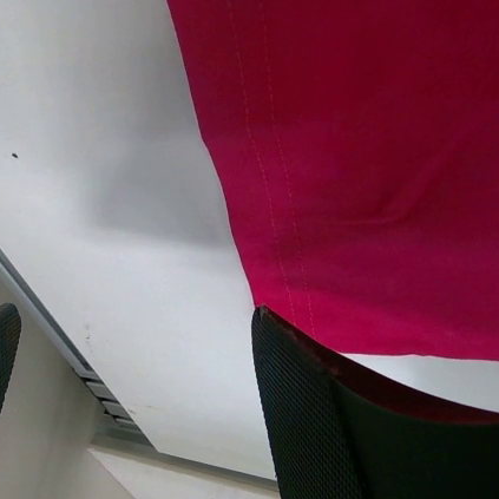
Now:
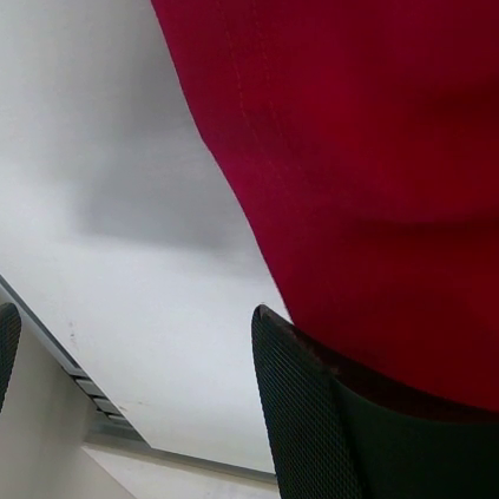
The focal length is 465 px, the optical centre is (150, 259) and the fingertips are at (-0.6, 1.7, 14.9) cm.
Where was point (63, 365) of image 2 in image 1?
[74, 367]
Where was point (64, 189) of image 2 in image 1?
[78, 181]
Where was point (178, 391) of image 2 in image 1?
[189, 395]
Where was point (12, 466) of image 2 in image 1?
[21, 466]
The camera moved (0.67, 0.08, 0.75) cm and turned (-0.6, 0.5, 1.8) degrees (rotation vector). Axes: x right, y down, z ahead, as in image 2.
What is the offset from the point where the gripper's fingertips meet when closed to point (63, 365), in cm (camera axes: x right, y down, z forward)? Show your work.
Match in image 1: (74, 367)
Lens distortion: small, but the parallax is too slight for a reliable depth
Estimated depth ≈ 33.7 cm
Right of the camera = (x − centre x) × depth ÷ focal length = (63 − 150) × 33.7 ÷ 465 = -6.3 cm
Down from the camera = (y − centre y) × depth ÷ focal length = (365 − 259) × 33.7 ÷ 465 = 7.7 cm
Offset = (right, down, depth) − fingertips = (-6.3, 7.7, 33.7) − (-0.6, 1.7, 14.9) = (-5.7, 6.0, 18.8) cm
Between the fingers? no
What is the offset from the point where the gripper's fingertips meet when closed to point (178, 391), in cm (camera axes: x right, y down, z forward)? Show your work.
Match in image 1: (189, 395)
Lens distortion: small
With the camera's turn undone = (189, 395) rotated by (0.6, -0.5, -1.8) degrees = (189, 388)
Shift in x = 189 − 178 = 11 px
Pixels from centre = 189 − 150 = 39 px
Depth = (focal length × move right − pixels from centre × move ahead) ÷ shift = (465 × 0.67 − 39 × 0.75) ÷ 11 = (311.55 − 29.25) ÷ 11 = 282.3 ÷ 11 = 25.7 cm
Right of the camera = (x − centre x) × depth ÷ focal length = (178 − 150) × 25.7 ÷ 465 = 1.5 cm
Down from the camera = (y − centre y) × depth ÷ focal length = (391 − 259) × 25.7 ÷ 465 = 7.3 cm
Offset = (right, down, depth) − fingertips = (1.5, 7.3, 25.7) − (-0.6, 1.7, 14.9) = (2.1, 5.6, 10.8) cm
Between the fingers? no
